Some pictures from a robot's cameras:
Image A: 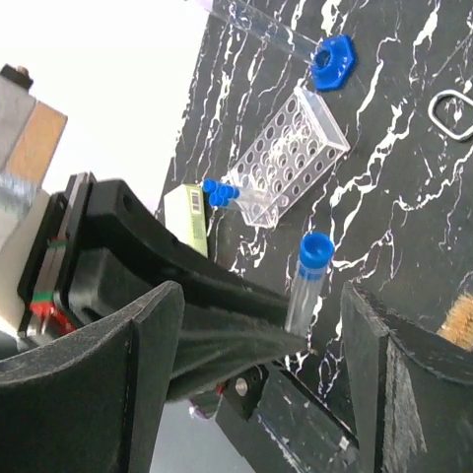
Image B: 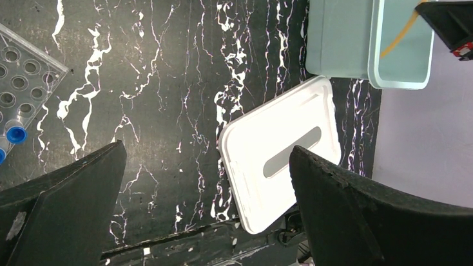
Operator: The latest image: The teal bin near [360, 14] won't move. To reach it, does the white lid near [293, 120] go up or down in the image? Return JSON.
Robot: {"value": "up"}
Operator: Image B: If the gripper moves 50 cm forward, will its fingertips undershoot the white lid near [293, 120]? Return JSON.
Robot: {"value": false}
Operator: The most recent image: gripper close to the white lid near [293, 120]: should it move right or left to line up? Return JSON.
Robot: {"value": "right"}
